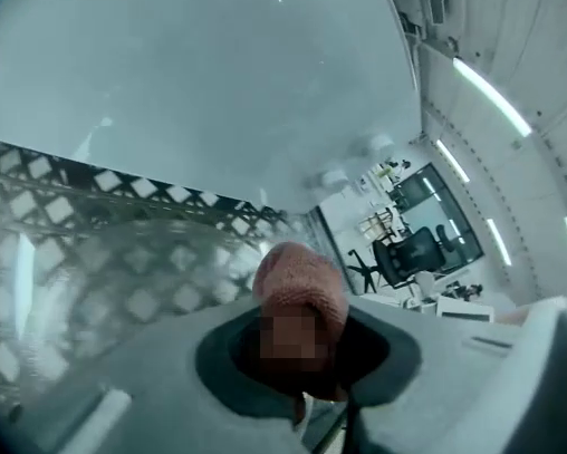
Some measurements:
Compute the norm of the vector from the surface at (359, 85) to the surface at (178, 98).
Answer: 14.3 centimeters
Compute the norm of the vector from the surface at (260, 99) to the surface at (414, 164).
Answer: 616.9 centimeters
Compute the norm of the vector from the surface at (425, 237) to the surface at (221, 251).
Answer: 225.8 centimeters
